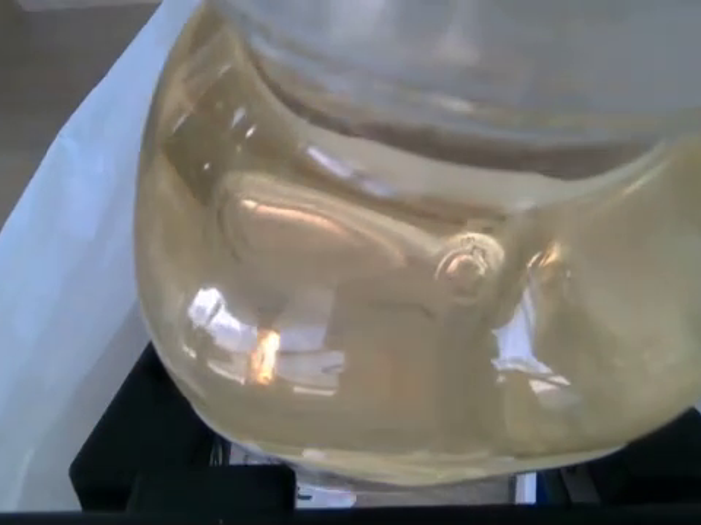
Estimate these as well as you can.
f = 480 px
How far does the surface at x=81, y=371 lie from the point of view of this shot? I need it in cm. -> 22.5
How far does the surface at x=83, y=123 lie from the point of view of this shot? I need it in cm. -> 21.1
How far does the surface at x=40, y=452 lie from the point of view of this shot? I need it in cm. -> 20.7
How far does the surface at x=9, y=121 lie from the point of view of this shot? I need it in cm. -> 43.1
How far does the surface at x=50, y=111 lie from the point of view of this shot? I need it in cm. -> 42.6
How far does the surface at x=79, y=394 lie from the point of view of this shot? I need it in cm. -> 22.2
